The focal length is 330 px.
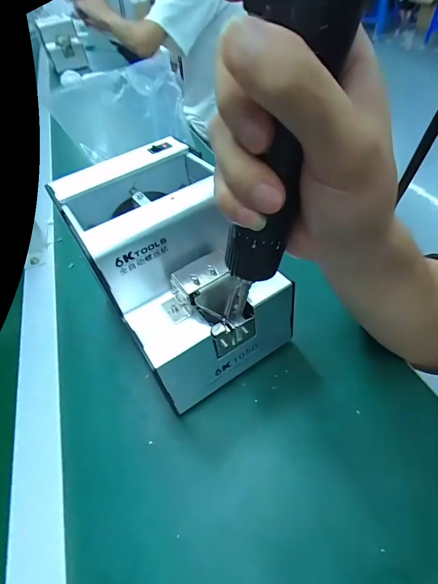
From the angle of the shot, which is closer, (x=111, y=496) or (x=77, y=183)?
(x=111, y=496)

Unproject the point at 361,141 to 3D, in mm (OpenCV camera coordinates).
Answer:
(53, -56, 125)

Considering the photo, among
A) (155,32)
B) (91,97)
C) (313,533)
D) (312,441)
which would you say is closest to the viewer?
(313,533)

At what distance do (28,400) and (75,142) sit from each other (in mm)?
317

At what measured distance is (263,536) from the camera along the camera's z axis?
227 millimetres

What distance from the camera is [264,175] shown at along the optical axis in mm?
146

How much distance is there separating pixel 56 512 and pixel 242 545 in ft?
0.44

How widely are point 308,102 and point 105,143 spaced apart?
1.282 ft

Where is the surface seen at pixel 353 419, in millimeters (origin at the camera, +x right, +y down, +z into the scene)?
(111, 105, 275)

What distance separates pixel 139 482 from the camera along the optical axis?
0.825 feet

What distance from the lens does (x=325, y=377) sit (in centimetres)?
29.4

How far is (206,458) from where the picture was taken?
25.9 centimetres

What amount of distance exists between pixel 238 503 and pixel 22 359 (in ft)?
0.83

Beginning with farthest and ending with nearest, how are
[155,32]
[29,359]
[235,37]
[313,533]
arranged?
[155,32] → [29,359] → [313,533] → [235,37]

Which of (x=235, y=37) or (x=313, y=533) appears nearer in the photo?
(x=235, y=37)

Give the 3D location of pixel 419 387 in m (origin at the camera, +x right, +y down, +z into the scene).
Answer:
(0.167, 0.080, 0.277)

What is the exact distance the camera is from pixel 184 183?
1.027 ft

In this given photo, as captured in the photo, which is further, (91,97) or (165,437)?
(91,97)

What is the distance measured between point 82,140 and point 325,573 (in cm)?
49.7

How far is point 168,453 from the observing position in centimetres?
26.3

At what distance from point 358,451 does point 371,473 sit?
0.02m

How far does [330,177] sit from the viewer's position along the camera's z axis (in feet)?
0.44

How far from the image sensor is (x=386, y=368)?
289mm
